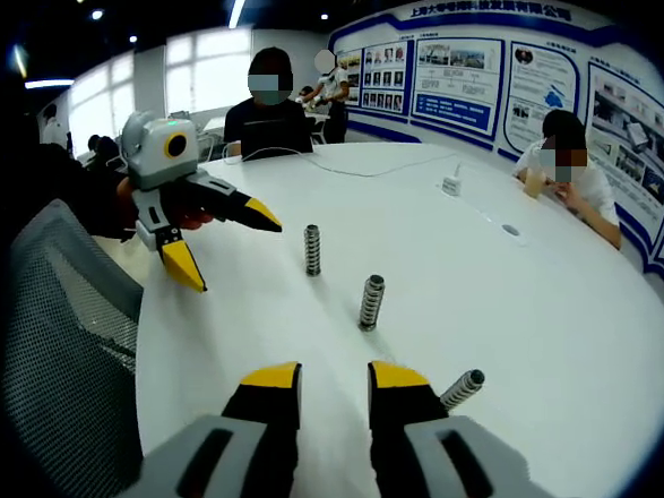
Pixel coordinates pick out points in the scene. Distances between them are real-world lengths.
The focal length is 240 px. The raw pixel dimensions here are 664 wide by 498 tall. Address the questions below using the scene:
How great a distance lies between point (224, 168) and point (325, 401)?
65.1cm

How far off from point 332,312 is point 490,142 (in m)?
2.38

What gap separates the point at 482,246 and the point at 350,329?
26.0 centimetres

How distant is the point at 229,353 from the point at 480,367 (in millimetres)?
220

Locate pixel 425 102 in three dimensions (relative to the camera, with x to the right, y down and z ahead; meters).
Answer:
(1.088, -1.718, 2.252)

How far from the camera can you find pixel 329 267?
10.76 inches

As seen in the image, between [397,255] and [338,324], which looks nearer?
[338,324]

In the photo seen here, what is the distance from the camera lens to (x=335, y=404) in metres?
0.15

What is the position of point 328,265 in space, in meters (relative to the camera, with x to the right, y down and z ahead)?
(-0.004, 0.019, 0.276)

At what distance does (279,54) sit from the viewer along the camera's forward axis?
659 millimetres

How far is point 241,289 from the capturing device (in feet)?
0.79

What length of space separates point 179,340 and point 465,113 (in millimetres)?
2666

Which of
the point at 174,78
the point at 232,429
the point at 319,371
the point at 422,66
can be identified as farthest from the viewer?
the point at 174,78

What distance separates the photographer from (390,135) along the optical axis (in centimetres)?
304.0

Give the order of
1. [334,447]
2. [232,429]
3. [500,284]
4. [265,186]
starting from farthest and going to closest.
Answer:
[265,186], [500,284], [334,447], [232,429]

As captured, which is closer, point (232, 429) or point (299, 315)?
point (232, 429)

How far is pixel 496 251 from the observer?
30.9 cm

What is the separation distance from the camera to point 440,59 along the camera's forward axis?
1.78m

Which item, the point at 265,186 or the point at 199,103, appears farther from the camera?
the point at 199,103

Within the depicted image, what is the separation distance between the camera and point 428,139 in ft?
8.10

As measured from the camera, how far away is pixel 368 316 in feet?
0.64

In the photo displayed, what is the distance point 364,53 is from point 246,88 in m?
2.23

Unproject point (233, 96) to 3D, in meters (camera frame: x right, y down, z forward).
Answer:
(-1.839, -2.833, 3.510)
